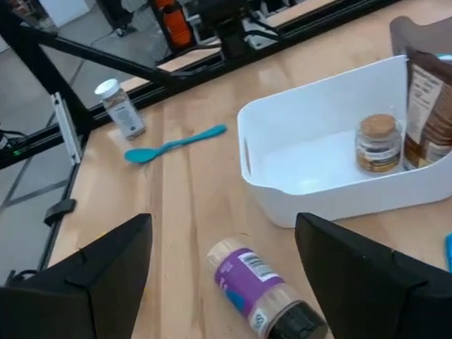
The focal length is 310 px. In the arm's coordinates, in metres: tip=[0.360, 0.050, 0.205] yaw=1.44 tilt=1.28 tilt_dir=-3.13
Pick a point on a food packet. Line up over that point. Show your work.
Food packet: at (444, 90)
Spot straight below the gripper: below the picture
Offset right in the picture: about 0.160 m
Offset up in the picture: about 0.146 m
Picture right, in the arm's axes = (cos(yaw), sin(yaw)) = (cos(1.44), sin(1.44)) = (0.130, 0.991)
Picture up, in the arm's axes = (-sin(yaw), cos(yaw)) = (-0.991, 0.130)
Move = offset right * picture right + offset up * picture up = 0.160 * (0.130, 0.991) + 0.146 * (-0.991, 0.130) = (-0.124, 0.178) m
Target = tip + move = (0.360, 0.050) + (-0.124, 0.178) = (0.236, 0.228) m
Length of the move = sqrt((-0.124)^2 + 0.178^2) = 0.217 m
Lined up before the move (within 0.02 m)? 0.217 >= 0.02, so no
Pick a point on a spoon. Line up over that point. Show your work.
Spoon: at (140, 155)
Spot straight below the gripper: below the picture
Offset right in the picture: about -0.183 m
Offset up in the picture: about 0.345 m
Picture right, in the arm's axes = (cos(yaw), sin(yaw)) = (cos(1.44), sin(1.44)) = (0.130, 0.991)
Picture up, in the arm's axes = (-sin(yaw), cos(yaw)) = (-0.991, 0.130)
Move = offset right * picture right + offset up * picture up = -0.183 * (0.130, 0.991) + 0.345 * (-0.991, 0.130) = (-0.366, -0.137) m
Target = tip + move = (0.360, 0.050) + (-0.366, -0.137) = (-0.006, -0.087) m
Length of the move = sqrt((-0.366)^2 + (-0.137)^2) = 0.391 m
Lined up before the move (within 0.02 m)? 0.391 >= 0.02, so no
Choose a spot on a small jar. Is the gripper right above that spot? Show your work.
Small jar: at (379, 131)
Spot straight below the gripper: below the picture
Offset right in the picture: about 0.123 m
Offset up in the picture: about 0.176 m
Picture right, in the arm's axes = (cos(yaw), sin(yaw)) = (cos(1.44), sin(1.44)) = (0.130, 0.991)
Picture up, in the arm's axes = (-sin(yaw), cos(yaw)) = (-0.991, 0.130)
Move = offset right * picture right + offset up * picture up = 0.123 * (0.130, 0.991) + 0.176 * (-0.991, 0.130) = (-0.158, 0.145) m
Target = tip + move = (0.360, 0.050) + (-0.158, 0.145) = (0.202, 0.195) m
Length of the move = sqrt((-0.158)^2 + 0.145^2) = 0.214 m
Lined up (within 0.02 m)? 0.214 >= 0.02, so no
